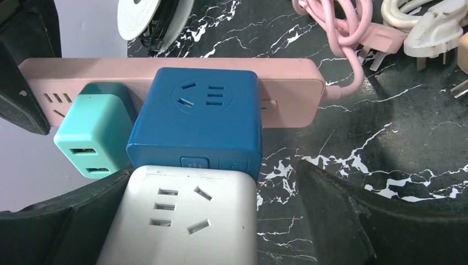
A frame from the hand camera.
Input: If the robot visits the slim pink bar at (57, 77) first and then the blue cube plug at (197, 131), which way does it travel between them, right or left?
Output: Right
Input: If you rotated the image a full 360 degrees, which side of the teal plug at (91, 136) would the blue cube plug at (197, 131) be on, right or left?
Output: Right
